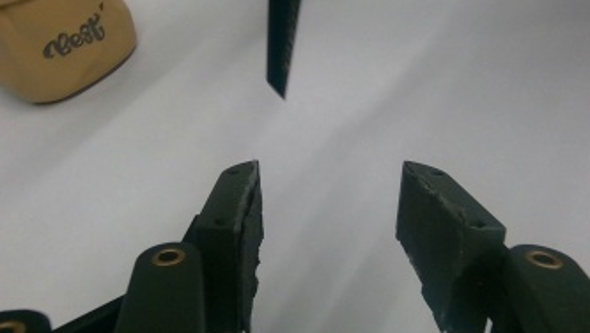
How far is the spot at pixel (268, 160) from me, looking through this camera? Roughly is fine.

about 20 centimeters

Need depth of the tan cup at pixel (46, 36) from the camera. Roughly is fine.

about 19 centimeters

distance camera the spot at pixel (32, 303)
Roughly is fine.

about 16 centimeters

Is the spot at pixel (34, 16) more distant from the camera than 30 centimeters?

no

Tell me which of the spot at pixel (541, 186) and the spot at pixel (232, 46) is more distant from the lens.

the spot at pixel (232, 46)

